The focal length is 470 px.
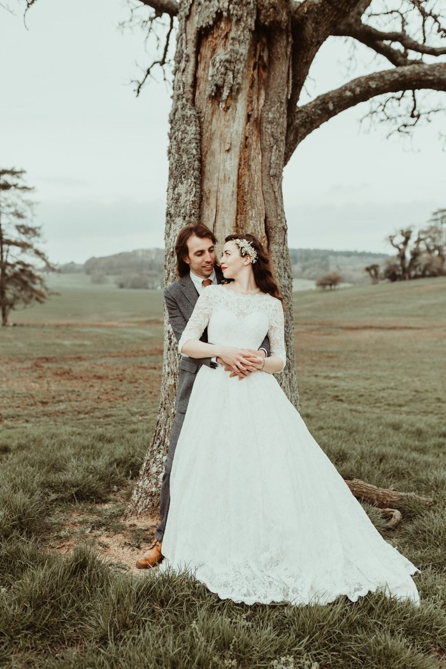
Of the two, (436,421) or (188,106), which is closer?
(188,106)

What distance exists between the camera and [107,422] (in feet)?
28.0

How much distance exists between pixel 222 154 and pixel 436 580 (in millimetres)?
3656

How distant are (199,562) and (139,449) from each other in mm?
3016

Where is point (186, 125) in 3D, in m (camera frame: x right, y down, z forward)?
(-0.32, -1.85, 4.17)

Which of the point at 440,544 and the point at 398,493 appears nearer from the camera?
the point at 440,544

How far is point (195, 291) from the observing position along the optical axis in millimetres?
3842

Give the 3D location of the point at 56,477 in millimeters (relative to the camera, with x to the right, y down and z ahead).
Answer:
(-1672, 1439, 4719)

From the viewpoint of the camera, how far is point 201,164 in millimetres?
4211

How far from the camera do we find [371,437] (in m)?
7.09

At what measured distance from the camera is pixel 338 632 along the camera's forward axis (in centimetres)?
259

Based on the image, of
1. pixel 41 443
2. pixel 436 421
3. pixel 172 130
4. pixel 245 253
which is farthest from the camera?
pixel 436 421

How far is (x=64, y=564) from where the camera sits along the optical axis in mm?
3066

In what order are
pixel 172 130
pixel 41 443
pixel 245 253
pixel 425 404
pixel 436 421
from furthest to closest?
pixel 425 404
pixel 436 421
pixel 41 443
pixel 172 130
pixel 245 253

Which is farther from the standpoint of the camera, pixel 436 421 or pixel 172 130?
pixel 436 421

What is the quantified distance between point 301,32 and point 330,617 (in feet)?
15.5

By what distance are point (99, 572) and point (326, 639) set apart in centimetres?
147

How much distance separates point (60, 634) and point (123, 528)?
1.44 metres

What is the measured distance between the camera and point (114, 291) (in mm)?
78188

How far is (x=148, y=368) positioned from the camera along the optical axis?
15625 millimetres

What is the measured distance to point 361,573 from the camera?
3064 millimetres

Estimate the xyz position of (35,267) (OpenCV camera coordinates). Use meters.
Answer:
(-12.36, -4.41, 30.97)

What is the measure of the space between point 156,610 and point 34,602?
722 millimetres
